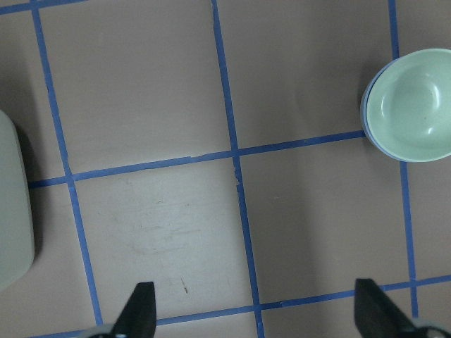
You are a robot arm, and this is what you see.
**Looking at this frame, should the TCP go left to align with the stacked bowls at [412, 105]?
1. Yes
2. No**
2

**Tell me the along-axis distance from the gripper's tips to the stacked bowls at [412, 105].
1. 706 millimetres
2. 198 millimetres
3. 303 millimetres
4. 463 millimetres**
3

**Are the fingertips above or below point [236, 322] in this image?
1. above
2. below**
1

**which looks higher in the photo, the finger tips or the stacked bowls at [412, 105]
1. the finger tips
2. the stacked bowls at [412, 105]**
2

